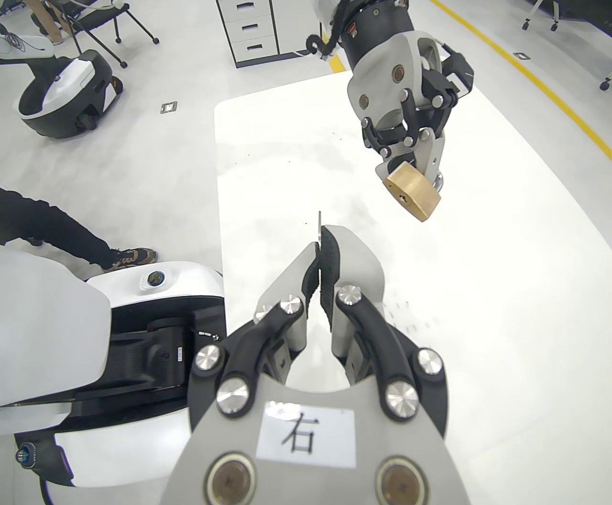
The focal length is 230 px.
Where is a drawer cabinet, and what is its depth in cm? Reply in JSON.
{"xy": [250, 29], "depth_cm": 167.1}
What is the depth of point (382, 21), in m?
0.163
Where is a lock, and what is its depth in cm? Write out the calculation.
Pixel: (414, 191)
Opposite edges: (393, 171), (433, 211)
Size in the image = √((433 - 393)² + (211 - 171)²) = 57 px
Actual size ≈ 4.6 cm
Depth = focal length · actual size / size in the image = 230 · 4.6 / 57 = 18.6 cm
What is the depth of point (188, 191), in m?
1.362
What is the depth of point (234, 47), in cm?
176.3
